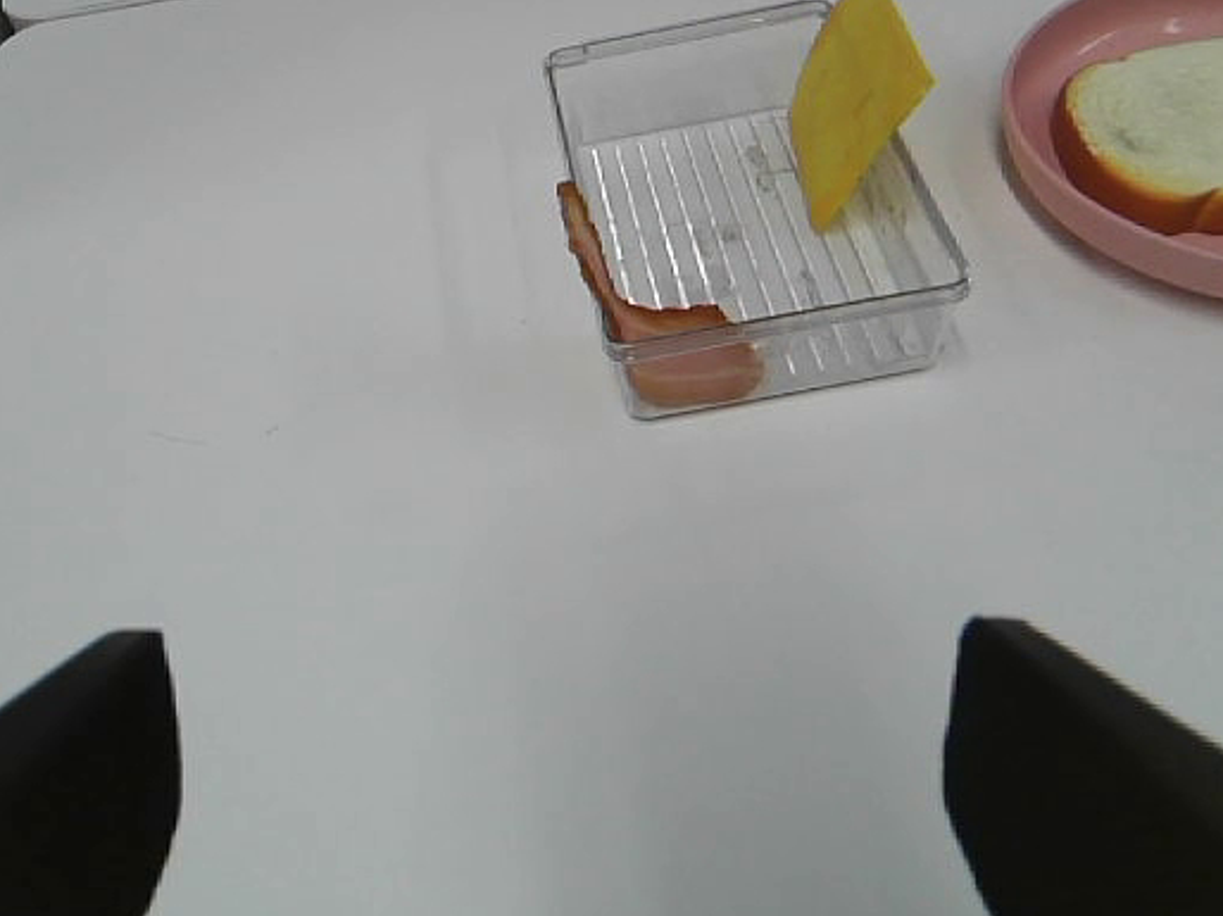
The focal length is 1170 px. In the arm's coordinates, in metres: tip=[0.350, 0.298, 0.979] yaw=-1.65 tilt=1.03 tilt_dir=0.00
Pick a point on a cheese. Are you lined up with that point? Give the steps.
Cheese: pixel (867, 79)
Spot straight below the gripper: below the picture
Gap right in the picture ≈ 0.105 m
Gap up in the picture ≈ 0.351 m
Picture right, in the arm's axes = (cos(yaw), sin(yaw)) = (cos(-1.65), sin(-1.65)) = (-0.079, -0.997)
Picture up, in the arm's axes = (-sin(yaw), cos(yaw)) = (0.997, -0.079)
Move = gap right × picture right + gap up × picture up = 0.105 × (-0.079, -0.997) + 0.351 × (0.997, -0.079) = (0.342, -0.132) m
Goal = tip + move = (0.350, 0.298) + (0.342, -0.132) = (0.692, 0.166) m
Length of the move = √(0.342² + (-0.132)²) = 0.367 m
Lined up (within 0.02 m)? 0.367 ≥ 0.02, so no
